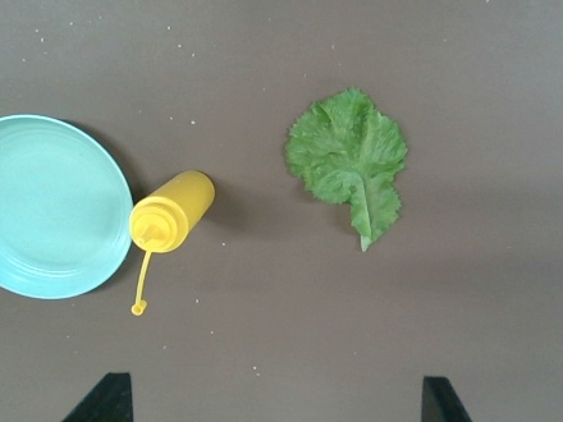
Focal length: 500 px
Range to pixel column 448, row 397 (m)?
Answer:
roughly 0.130m
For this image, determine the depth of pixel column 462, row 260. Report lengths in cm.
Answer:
roughly 54.7cm
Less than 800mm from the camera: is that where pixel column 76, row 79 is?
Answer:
yes
